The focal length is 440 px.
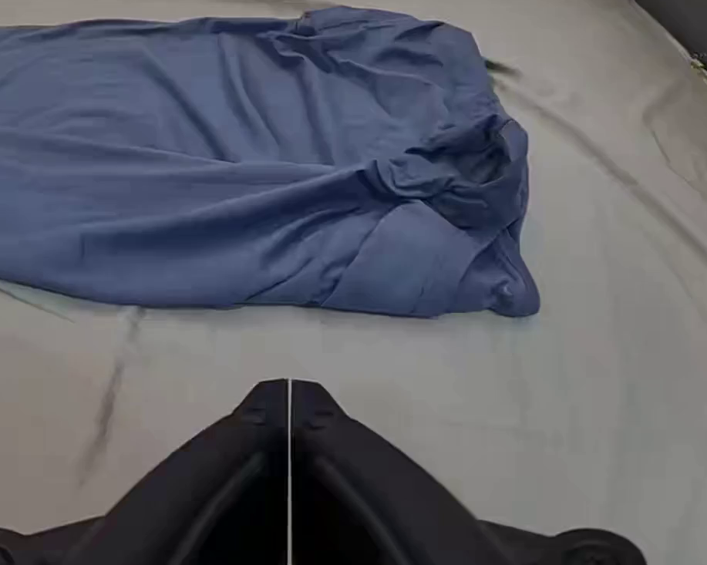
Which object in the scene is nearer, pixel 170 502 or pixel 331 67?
pixel 170 502

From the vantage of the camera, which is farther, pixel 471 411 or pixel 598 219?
pixel 598 219

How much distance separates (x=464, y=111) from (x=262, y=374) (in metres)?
0.281

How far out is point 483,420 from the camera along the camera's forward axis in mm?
240

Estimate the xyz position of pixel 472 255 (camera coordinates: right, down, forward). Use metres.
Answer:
(0.076, -0.016, 0.276)

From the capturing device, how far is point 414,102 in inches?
14.47

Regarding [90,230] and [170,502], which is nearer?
[170,502]

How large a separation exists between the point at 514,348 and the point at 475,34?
394 mm

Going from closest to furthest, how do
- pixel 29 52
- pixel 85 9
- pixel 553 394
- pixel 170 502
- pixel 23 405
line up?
pixel 170 502, pixel 23 405, pixel 553 394, pixel 29 52, pixel 85 9

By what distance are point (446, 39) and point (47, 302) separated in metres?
0.427

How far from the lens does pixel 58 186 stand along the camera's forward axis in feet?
0.916

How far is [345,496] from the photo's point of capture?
7.5 centimetres

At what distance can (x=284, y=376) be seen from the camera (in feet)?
0.783

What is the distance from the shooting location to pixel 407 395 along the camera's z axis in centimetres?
24.3

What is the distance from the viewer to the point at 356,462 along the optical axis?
8.1 cm

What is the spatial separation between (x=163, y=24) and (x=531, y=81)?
1.380 ft

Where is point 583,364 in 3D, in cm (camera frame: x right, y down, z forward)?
(14.9, 5.7, 26.3)

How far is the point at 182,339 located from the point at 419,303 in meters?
0.141

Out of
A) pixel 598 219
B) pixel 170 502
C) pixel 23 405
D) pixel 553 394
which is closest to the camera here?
pixel 170 502

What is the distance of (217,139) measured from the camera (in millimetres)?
322

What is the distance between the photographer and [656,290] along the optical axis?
298 mm

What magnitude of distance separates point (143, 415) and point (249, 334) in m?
0.076

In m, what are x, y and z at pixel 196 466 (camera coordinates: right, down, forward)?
(-0.028, 0.036, 0.076)
